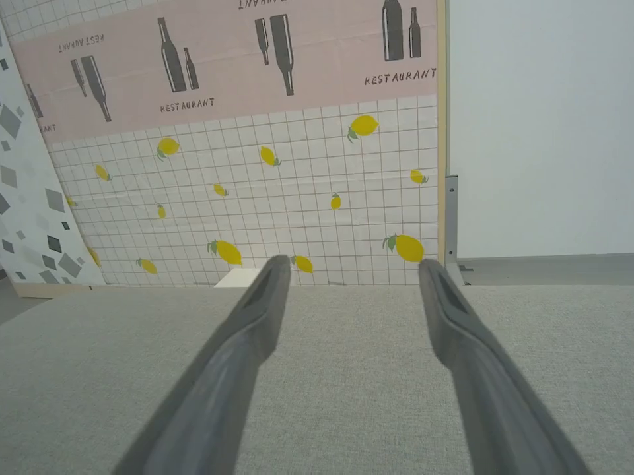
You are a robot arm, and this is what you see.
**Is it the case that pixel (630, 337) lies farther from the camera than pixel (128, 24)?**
No.

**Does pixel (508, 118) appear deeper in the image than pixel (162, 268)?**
No.

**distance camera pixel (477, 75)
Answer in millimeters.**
About 885 mm.

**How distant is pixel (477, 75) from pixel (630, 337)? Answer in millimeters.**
approx 824 mm

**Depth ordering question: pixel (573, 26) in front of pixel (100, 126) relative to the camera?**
Yes.

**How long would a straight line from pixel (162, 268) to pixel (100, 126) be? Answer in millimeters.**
roughly 503 mm

